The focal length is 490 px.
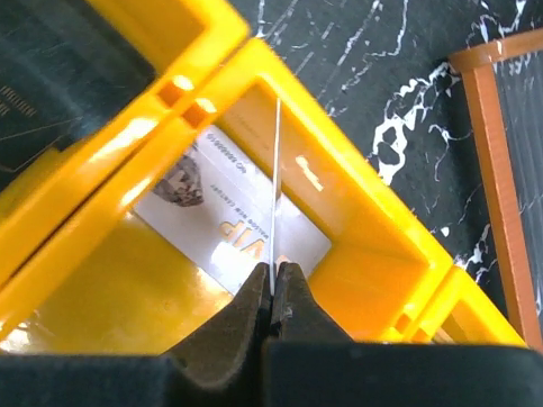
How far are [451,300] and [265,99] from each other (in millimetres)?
109

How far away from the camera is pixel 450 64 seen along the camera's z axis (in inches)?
11.28

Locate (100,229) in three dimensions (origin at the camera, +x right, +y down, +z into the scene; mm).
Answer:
(-50, 8, 147)

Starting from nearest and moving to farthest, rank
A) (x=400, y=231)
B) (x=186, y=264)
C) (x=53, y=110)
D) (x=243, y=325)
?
1. (x=243, y=325)
2. (x=400, y=231)
3. (x=53, y=110)
4. (x=186, y=264)

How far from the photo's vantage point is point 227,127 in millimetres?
237

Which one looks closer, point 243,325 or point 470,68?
point 243,325

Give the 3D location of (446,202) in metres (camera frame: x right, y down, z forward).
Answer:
(0.107, 0.000, 0.290)

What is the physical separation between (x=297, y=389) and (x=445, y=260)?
17.8 centimetres

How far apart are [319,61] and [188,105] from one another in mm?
122

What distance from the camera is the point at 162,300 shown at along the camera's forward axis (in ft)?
0.75

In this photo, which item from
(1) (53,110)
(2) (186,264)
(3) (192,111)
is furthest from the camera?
(2) (186,264)

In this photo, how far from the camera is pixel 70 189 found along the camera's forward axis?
0.474ft

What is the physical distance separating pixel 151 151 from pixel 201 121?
1.8 cm

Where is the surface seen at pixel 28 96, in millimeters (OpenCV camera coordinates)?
(-99, -44, 206)

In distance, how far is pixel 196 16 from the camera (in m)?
0.16

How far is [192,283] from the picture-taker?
0.763 feet

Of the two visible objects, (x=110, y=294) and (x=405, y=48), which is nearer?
(x=110, y=294)

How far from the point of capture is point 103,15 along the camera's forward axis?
0.21 metres

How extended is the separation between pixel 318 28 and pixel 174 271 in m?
0.14

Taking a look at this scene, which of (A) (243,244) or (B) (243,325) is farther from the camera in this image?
(A) (243,244)

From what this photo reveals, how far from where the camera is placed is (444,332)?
0.21m

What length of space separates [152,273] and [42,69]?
0.322ft

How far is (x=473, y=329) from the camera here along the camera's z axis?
0.677ft
